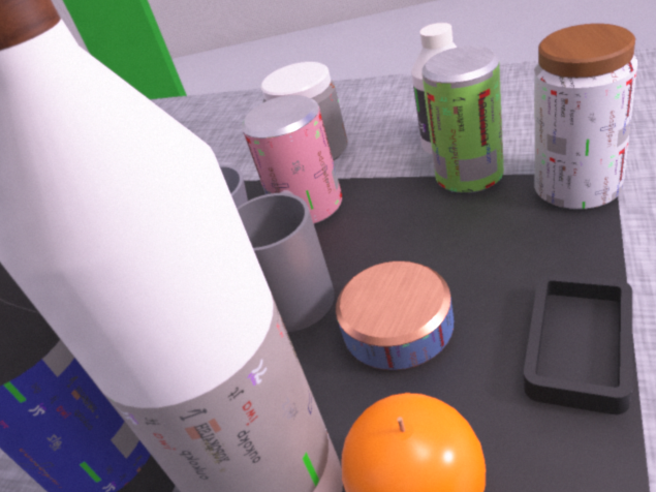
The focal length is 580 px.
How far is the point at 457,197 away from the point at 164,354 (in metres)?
0.39

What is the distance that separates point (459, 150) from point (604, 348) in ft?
0.71

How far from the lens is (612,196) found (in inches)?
19.24

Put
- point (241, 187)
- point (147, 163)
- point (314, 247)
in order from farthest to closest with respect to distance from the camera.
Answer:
point (241, 187) > point (314, 247) > point (147, 163)

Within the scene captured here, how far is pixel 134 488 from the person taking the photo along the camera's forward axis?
1.159 ft

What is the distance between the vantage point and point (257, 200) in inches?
18.30

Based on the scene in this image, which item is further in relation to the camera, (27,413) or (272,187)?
(272,187)

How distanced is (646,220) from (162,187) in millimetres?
424

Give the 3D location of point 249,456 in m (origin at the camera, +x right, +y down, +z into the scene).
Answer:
(-0.037, 0.098, 0.269)

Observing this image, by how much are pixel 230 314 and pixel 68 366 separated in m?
0.12

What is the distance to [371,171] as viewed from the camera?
62.6 centimetres

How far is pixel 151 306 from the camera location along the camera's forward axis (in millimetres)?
205

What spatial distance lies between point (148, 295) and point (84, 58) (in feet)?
0.27

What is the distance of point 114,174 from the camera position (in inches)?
7.36

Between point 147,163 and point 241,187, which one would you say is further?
point 241,187

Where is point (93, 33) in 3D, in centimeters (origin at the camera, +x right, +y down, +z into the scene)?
(-67.5, -61.1, 165.6)

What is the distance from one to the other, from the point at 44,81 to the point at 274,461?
19.7cm

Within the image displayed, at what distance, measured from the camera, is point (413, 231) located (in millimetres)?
530

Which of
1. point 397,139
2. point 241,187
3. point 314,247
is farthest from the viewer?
point 397,139

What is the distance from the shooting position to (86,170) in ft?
0.60

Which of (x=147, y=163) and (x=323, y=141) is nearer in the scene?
(x=147, y=163)

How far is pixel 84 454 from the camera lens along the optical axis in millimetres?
320

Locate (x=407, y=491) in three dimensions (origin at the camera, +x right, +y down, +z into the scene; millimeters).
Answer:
(39, 120, 281)
